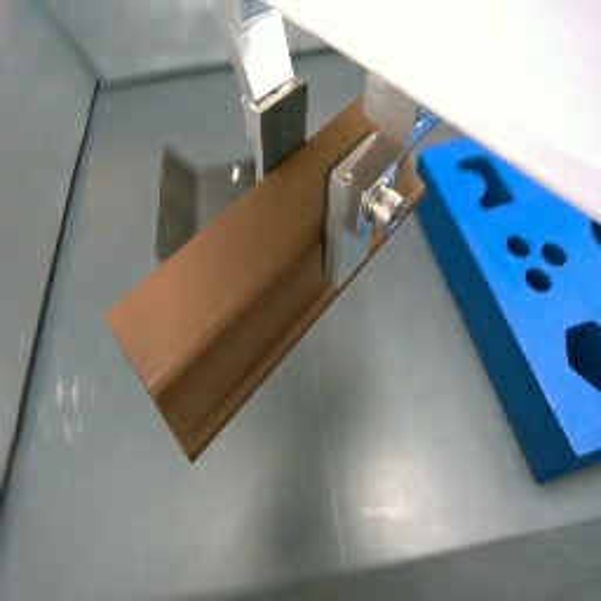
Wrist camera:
**Question:** The small dark grey scooped fixture located at column 179, row 198 is how far from the camera?
**Answer:** Roughly 37.9 cm from the viewpoint.

**Question:** From this vantage point, how far off is the spot at column 104, row 522?
**Answer:** The depth is 26.6 cm.

**Question:** what depth is the spot at column 71, row 341 at
**Answer:** Looks like 33.8 cm.

**Question:** How far back from the lens is the spot at column 264, row 348?
**Answer:** It's 13.9 cm away.

**Question:** Tell me how far into the scene the spot at column 127, row 224 sits, measured from the camera.
**Answer:** Close to 40.1 cm.

**Question:** Say which is nearer to the lens: the spot at column 113, row 355 or the spot at column 327, row 524.
**Answer:** The spot at column 327, row 524 is the nearer one.

